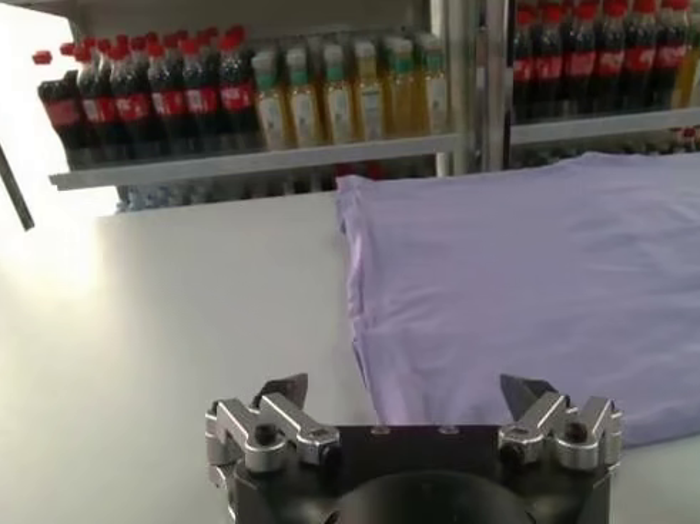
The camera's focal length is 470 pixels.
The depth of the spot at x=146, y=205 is one hundred twenty-six centimetres.
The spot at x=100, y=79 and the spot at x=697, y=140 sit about one hundred fifty centimetres from each other.
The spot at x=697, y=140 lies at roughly one hundred twenty-five centimetres from the camera.
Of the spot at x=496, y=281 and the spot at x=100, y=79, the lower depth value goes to the spot at x=496, y=281.
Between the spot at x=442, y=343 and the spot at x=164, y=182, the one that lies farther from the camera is the spot at x=164, y=182.
